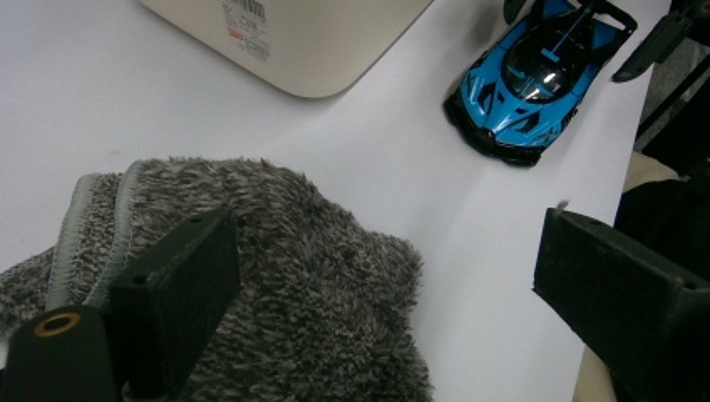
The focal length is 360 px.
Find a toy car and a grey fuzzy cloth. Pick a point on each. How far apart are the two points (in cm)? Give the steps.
Toy car: pixel (511, 104), depth ≈ 21.3 cm
Grey fuzzy cloth: pixel (312, 342), depth ≈ 11.0 cm
Difference across the image ≈ 14.5 cm
Depth difference = 21.3 − 11.0 = 10.3 cm
Straight-line distance = √(difference across the image² + depth difference²) = √(14.5² + 10.3²) = 17.8 cm
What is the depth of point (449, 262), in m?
0.19
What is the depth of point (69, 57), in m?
0.21
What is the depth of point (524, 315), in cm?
18.2
